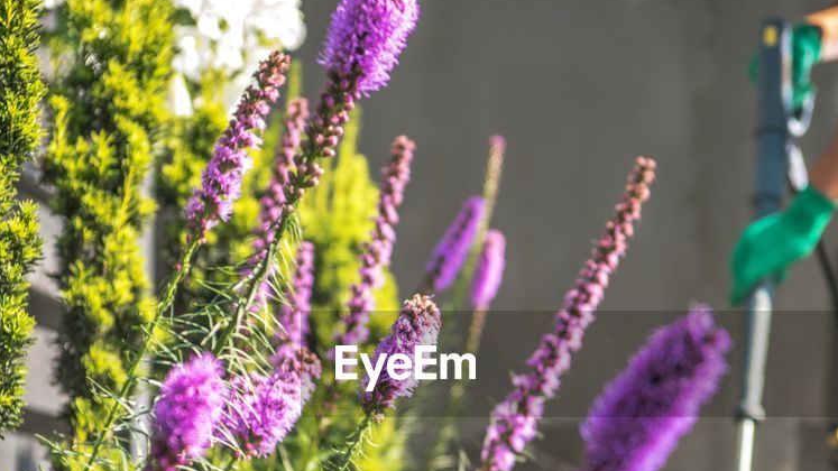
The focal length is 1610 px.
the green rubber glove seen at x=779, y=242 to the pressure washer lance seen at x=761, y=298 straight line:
0.3 ft.
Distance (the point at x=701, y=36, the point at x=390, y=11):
6.6 ft.
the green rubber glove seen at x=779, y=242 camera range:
7.7 ft.
